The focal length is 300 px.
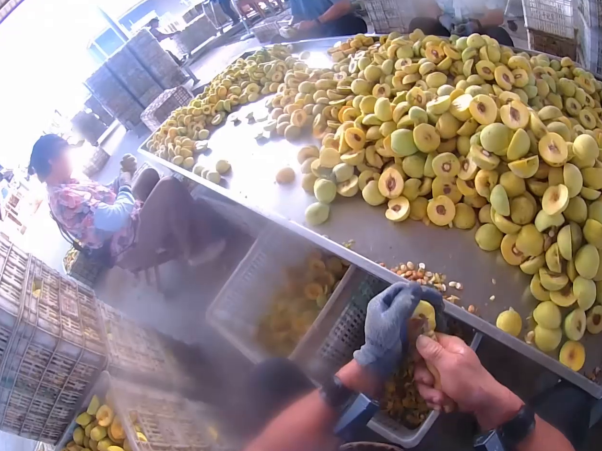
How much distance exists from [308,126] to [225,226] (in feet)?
2.397

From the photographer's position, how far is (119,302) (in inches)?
74.53

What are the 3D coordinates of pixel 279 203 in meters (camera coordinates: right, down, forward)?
(-0.061, -0.064, 0.837)

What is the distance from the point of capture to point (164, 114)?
2080 mm

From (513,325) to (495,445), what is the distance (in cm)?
24.5

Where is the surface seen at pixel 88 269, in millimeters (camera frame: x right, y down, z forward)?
(-1878, 342, 2084)

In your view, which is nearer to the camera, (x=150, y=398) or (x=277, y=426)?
(x=277, y=426)

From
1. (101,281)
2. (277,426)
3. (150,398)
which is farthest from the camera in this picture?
(101,281)

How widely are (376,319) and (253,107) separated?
1.210 meters

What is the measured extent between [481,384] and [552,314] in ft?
0.866

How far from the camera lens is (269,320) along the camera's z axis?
1.005 m

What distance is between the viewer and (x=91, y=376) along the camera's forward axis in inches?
22.91

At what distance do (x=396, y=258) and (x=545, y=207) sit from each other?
0.329m

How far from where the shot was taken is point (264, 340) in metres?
0.990

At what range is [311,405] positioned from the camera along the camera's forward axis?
0.342 meters

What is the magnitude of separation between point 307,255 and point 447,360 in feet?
2.349

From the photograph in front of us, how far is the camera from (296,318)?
3.058 ft

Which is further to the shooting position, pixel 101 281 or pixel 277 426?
pixel 101 281

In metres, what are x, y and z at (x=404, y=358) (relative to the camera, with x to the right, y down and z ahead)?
(0.142, 0.177, 0.354)

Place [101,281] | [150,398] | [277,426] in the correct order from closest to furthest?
[277,426]
[150,398]
[101,281]

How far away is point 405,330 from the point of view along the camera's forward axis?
0.348 m

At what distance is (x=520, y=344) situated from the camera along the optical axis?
1.149 ft
